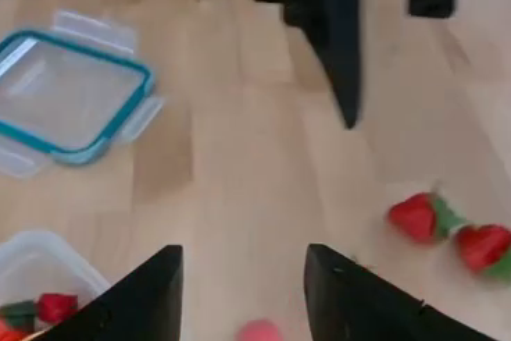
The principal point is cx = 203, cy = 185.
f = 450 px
The camera defines the axes x right, y down, z forward. What's the position of the blue-rimmed lid relative to it in centimetres?
-13.9, -8.5, 40.5
